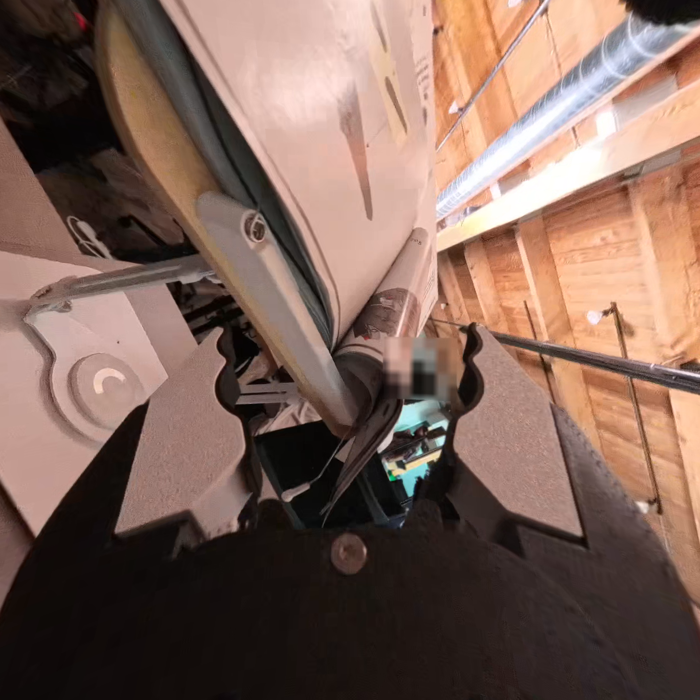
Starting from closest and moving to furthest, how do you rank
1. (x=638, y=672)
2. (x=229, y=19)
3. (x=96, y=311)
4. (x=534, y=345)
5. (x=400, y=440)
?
(x=638, y=672)
(x=229, y=19)
(x=96, y=311)
(x=534, y=345)
(x=400, y=440)

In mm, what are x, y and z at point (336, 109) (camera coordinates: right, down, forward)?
(-7, -119, 146)

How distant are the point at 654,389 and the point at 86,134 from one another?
4.601 m

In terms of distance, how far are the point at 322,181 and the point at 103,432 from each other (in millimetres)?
232

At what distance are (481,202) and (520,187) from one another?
3.320 feet

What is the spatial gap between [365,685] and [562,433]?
0.068 meters

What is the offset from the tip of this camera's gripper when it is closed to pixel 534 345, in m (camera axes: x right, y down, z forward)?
(2.143, -0.033, 3.263)

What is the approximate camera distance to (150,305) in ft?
1.136

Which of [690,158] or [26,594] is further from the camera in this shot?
[690,158]

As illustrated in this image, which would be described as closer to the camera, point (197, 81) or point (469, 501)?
point (469, 501)

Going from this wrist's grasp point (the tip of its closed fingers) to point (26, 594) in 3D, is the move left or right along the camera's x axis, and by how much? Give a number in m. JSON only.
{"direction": "left", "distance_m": 0.053}

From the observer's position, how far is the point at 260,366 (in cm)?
309.7

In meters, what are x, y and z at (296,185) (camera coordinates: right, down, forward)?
(-0.023, -0.071, 0.126)

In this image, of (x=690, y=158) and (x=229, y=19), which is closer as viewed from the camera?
(x=229, y=19)

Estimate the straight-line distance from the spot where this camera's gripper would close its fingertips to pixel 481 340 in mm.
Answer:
65

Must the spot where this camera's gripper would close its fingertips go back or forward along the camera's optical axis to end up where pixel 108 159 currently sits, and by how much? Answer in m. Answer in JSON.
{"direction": "forward", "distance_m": 1.925}

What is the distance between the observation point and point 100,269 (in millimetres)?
289

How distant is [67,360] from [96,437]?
59mm

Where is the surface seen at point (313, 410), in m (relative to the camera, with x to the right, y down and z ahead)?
(-0.152, 0.252, 1.228)

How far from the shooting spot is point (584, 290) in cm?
300.2

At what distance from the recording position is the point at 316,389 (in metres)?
0.218

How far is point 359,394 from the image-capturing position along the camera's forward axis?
240mm

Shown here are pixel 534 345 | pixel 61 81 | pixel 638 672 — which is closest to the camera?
pixel 638 672

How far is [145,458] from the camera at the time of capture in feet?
0.226

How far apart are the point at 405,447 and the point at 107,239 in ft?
12.551

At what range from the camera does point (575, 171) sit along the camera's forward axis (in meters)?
1.921

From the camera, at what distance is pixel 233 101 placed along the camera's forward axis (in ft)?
0.330
